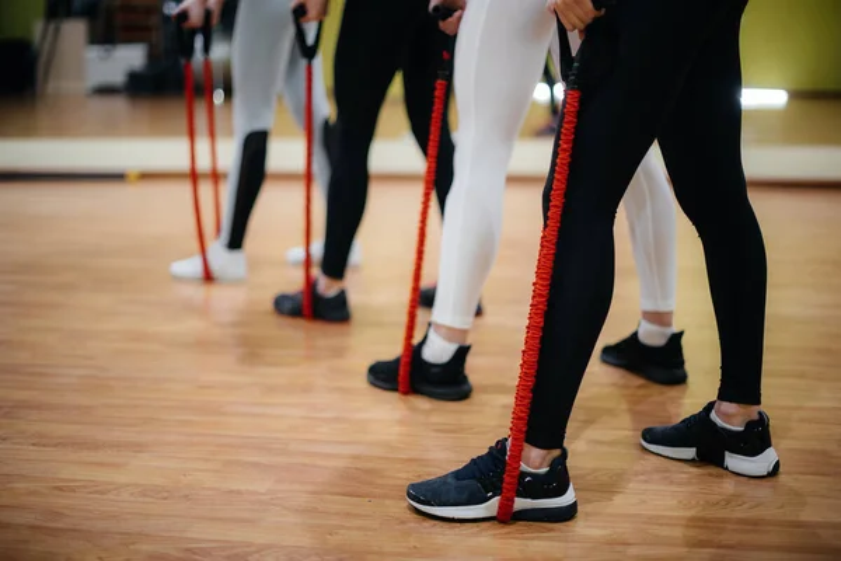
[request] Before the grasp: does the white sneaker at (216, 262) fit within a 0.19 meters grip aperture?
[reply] yes
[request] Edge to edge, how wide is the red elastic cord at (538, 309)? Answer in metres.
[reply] 0.02 meters
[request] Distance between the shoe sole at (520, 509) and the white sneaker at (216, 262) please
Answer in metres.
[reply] 1.82 meters
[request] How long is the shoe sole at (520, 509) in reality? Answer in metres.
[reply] 0.27 meters
